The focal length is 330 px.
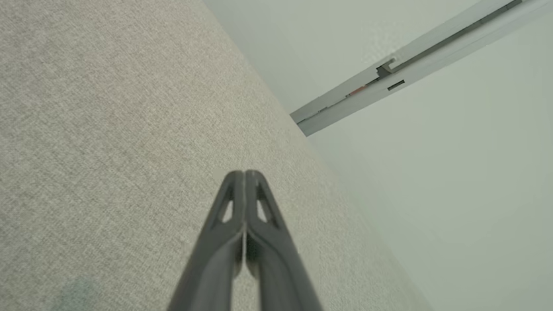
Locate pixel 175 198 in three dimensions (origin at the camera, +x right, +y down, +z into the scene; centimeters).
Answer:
(-6.5, 2.7, 20.2)

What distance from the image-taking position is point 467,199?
863 mm

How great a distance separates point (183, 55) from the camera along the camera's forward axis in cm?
28.2

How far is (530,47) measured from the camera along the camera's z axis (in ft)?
2.144

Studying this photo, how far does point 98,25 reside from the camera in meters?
0.211

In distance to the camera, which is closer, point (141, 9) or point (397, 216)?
point (141, 9)

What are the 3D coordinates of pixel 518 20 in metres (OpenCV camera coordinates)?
(0.441, -0.247, 0.631)

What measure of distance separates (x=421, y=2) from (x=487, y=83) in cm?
22.1

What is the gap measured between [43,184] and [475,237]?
105.0 cm

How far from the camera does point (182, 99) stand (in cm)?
25.1

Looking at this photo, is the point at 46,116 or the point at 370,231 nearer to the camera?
the point at 46,116

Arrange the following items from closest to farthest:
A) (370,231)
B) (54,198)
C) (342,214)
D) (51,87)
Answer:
(54,198)
(51,87)
(342,214)
(370,231)

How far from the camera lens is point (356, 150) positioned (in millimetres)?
818

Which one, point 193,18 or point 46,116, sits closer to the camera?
point 46,116

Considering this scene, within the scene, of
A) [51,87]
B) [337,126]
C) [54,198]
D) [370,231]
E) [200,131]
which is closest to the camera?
[54,198]

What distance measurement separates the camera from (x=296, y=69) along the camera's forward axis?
2.359 ft

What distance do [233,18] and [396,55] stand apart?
33.9 centimetres

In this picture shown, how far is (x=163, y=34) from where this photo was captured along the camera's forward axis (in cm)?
27.2

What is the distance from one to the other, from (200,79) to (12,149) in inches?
6.91

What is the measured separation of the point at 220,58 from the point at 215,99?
0.075 m

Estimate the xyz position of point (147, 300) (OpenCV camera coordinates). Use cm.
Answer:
(-6.7, 7.7, 16.0)

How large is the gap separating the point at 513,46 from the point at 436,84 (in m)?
0.141

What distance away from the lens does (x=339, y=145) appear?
815 millimetres
